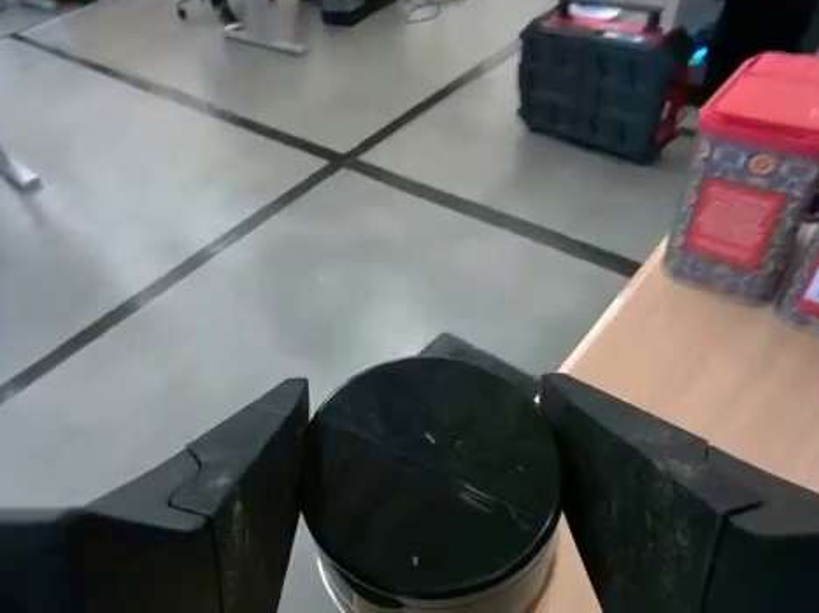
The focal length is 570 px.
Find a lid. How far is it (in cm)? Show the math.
Pixel: (432, 461)
Opposite edges: (306, 479), (558, 479)
Size in the image = 558 - 306 = 252 px
Actual size ≈ 4.0 cm
Distance from the camera = focal length × actual size / size in the image = 570 × 4.0 / 252 = 9.0 cm
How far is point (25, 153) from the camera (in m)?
2.704
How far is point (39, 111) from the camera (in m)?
3.057
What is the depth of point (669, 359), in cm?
22.7
